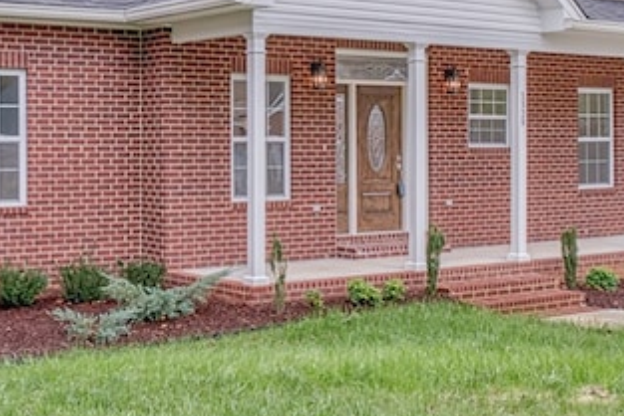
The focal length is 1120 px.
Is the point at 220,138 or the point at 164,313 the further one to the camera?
the point at 220,138

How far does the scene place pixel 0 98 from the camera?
1242 cm

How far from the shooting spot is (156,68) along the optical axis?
43.3 feet

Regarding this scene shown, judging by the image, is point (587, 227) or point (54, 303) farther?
point (587, 227)

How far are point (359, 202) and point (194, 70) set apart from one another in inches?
132

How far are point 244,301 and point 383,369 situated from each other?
13.9ft

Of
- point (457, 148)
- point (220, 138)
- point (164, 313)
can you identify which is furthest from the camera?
point (457, 148)

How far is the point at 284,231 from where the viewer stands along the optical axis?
46.9 feet

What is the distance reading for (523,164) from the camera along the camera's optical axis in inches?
565

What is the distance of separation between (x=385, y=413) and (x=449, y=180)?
962 cm

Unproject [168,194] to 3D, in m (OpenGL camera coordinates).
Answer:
(-1.69, 0.16, -13.16)

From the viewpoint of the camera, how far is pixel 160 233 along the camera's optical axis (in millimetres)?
13248

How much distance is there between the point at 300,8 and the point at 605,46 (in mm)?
5375

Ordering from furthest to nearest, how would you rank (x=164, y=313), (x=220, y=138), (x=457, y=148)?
(x=457, y=148) > (x=220, y=138) > (x=164, y=313)

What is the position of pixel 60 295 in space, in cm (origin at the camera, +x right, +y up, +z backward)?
(-286, -100, -1273)

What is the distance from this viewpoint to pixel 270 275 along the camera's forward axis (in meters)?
12.4

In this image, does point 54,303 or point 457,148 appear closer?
point 54,303

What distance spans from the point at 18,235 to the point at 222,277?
245cm

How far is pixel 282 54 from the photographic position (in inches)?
553

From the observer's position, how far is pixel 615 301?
14.2 m

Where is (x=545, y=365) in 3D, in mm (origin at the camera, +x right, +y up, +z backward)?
(1666, -1122, -8243)

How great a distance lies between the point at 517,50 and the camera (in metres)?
14.4

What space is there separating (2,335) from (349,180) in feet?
19.8
